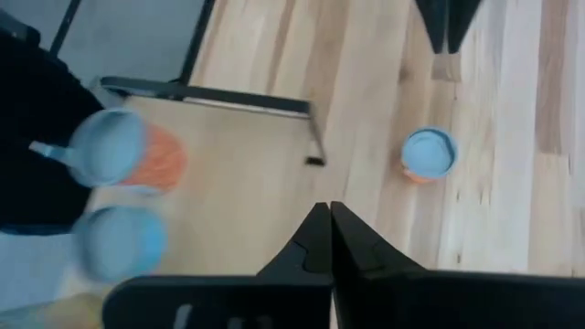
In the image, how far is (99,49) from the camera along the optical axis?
1.750 m

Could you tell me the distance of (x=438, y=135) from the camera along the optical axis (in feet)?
1.199

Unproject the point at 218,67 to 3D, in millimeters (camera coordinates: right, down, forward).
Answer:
(-124, -162, 479)

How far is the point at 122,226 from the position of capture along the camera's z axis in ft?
0.811

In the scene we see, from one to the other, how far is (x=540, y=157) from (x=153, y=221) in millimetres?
447

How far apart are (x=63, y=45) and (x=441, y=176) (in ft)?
7.525

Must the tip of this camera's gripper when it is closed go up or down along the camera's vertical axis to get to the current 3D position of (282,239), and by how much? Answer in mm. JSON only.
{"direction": "down", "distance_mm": 42}

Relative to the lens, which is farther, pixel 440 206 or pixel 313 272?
pixel 440 206

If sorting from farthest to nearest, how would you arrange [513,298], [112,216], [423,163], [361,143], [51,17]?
[51,17], [361,143], [423,163], [112,216], [513,298]

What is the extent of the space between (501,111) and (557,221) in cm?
14.9

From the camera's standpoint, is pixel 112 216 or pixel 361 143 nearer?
pixel 112 216

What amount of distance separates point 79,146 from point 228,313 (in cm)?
26.4

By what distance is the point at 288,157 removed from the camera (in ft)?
0.868

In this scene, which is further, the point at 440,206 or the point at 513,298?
the point at 440,206

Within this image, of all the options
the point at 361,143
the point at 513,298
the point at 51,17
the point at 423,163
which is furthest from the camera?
the point at 51,17

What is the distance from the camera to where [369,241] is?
74 millimetres

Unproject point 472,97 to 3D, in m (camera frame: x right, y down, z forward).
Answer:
(0.239, -0.094, 0.399)

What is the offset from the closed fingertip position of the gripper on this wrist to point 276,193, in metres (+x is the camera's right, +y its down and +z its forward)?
(-0.027, 0.004, 0.149)

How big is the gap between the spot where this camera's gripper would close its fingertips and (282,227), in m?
0.146

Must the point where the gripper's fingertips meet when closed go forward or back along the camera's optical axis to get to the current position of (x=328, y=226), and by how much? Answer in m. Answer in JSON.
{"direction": "back", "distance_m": 0.024}

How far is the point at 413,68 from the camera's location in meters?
0.423

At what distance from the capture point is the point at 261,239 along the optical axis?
249 mm

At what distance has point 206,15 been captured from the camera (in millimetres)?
511

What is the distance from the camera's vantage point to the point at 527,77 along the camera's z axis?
393 millimetres

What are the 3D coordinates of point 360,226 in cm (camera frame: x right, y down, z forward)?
(1.8, 1.7, 8.4)

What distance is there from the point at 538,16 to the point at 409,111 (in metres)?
0.225

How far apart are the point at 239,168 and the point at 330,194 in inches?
6.55
